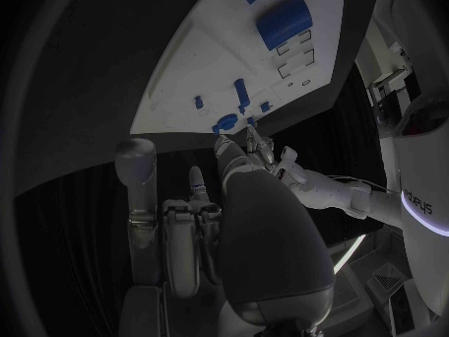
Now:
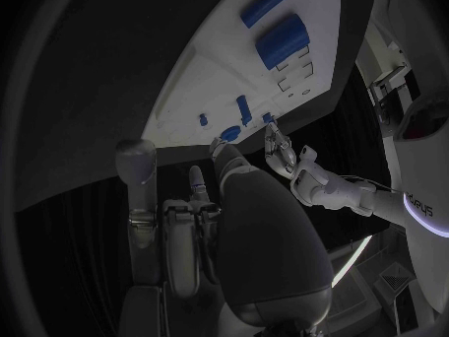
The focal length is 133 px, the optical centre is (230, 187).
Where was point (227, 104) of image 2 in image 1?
[225, 88]
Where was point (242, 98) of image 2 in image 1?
[241, 81]
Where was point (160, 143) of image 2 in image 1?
[154, 128]
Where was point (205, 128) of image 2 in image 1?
[201, 114]
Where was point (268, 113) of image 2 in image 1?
[266, 103]
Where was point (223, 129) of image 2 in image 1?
[219, 117]
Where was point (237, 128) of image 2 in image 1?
[234, 116]
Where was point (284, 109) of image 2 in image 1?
[282, 100]
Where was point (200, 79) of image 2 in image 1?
[197, 56]
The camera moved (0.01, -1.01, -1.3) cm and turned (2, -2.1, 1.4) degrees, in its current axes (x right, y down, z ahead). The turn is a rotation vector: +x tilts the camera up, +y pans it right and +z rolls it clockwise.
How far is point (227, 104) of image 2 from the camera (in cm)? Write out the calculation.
Same point in image 1: (225, 88)
Lens distortion: too large to triangulate
Estimated depth ≈ 22.6 cm
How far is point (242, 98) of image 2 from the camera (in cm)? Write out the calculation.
Same point in image 1: (241, 81)
Lens distortion: too large to triangulate
Estimated depth ≈ 21.1 cm
